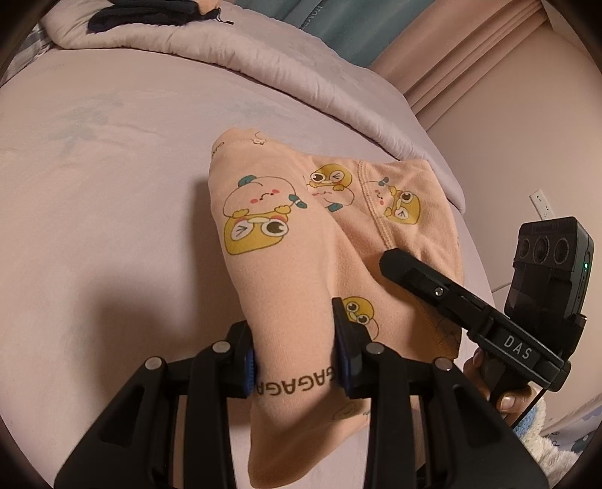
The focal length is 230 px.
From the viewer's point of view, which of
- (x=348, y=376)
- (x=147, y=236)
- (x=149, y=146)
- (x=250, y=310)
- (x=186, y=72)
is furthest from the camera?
(x=186, y=72)

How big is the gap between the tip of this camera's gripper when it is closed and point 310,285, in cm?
4.0

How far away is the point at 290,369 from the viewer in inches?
2.97

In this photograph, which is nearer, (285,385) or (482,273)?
(285,385)

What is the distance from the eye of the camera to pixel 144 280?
0.419 feet

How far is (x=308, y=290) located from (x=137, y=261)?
12.1 cm

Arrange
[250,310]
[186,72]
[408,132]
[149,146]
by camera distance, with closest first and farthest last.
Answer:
[250,310] → [149,146] → [186,72] → [408,132]

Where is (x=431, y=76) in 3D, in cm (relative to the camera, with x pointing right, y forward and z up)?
(80.1, 97.1, 104.8)

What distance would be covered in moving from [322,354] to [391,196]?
0.13 meters

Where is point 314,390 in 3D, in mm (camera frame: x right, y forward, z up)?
(5, 74, -53)

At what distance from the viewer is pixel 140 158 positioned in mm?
165

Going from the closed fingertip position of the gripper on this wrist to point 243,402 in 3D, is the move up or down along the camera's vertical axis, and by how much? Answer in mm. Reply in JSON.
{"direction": "down", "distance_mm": 68}

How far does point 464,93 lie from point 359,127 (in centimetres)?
134.7

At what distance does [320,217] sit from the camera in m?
0.12

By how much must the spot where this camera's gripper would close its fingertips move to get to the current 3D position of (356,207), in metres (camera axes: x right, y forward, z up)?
(0.040, 0.031, 0.062)

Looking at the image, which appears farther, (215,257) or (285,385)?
(215,257)

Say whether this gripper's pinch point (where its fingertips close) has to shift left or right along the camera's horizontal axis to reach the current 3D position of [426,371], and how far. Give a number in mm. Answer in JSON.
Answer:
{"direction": "right", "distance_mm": 45}

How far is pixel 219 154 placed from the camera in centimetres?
14.5

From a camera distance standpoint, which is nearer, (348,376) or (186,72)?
(348,376)

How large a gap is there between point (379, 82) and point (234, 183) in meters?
1.14

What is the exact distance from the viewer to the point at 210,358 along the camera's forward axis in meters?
0.07

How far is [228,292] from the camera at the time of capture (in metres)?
0.16

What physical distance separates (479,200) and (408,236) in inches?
52.31

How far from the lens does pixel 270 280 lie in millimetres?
91

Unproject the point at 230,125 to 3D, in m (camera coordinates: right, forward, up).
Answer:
(-0.090, 0.258, 0.154)

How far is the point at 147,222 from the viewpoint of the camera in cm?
14.7

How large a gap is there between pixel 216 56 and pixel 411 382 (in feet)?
1.69
